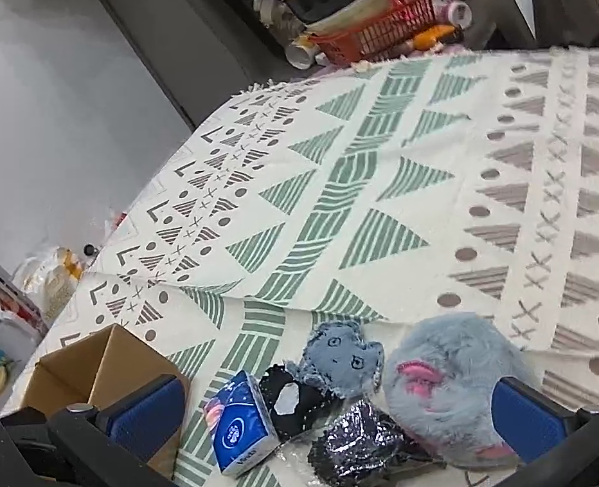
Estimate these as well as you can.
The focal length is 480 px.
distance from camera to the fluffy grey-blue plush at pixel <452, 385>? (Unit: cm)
24.5 centimetres
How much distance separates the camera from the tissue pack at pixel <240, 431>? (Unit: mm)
325 millimetres
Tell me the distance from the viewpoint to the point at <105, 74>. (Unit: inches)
62.5 inches
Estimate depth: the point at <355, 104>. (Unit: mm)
615 millimetres
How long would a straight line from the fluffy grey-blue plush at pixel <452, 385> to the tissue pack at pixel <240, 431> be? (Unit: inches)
6.3 inches
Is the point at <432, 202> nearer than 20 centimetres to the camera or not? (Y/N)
N
